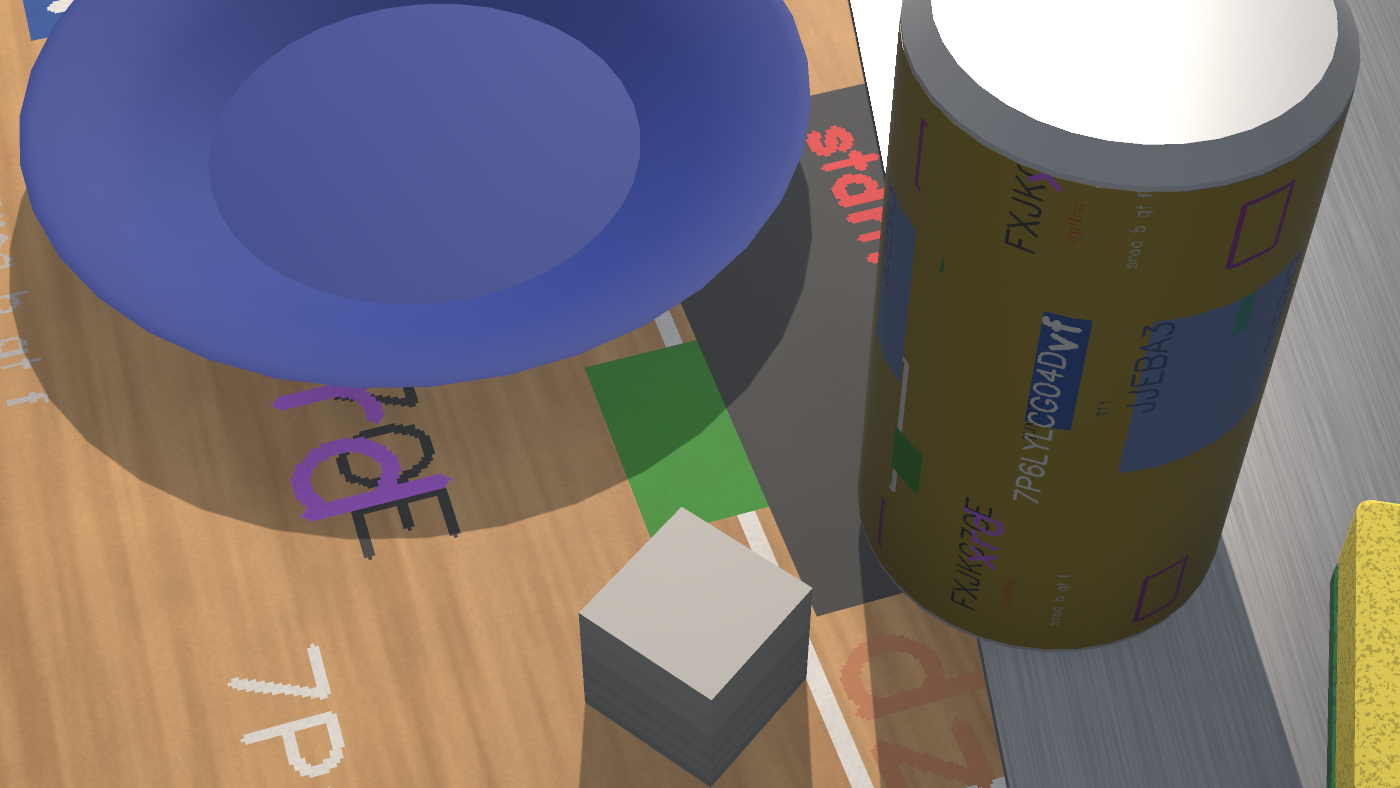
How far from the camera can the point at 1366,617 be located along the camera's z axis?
1.229ft

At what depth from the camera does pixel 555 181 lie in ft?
1.546

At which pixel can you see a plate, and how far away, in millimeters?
[408,172], 473 millimeters

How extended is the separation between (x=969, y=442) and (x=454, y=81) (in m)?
0.180

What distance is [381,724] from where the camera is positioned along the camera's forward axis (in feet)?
1.286

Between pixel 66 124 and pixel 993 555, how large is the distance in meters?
0.215

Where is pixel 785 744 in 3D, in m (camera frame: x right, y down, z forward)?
(0.015, 0.060, 0.389)

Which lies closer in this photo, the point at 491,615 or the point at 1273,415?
the point at 491,615

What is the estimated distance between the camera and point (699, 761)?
0.380 m

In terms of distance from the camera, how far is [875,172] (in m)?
0.479

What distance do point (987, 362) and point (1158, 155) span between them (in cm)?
5.0

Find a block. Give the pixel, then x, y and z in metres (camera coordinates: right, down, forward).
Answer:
[695,645], at (-0.001, 0.041, 0.369)

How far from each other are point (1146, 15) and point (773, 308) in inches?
5.71

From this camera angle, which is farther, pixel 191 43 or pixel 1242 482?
pixel 191 43

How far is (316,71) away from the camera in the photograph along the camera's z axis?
49.3 cm

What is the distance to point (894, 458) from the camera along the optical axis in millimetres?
380

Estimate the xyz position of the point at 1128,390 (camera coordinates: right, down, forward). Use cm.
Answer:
(6.4, -0.1, 33.9)

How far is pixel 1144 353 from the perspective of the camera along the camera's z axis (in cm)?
33.3

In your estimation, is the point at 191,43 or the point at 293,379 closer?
the point at 293,379
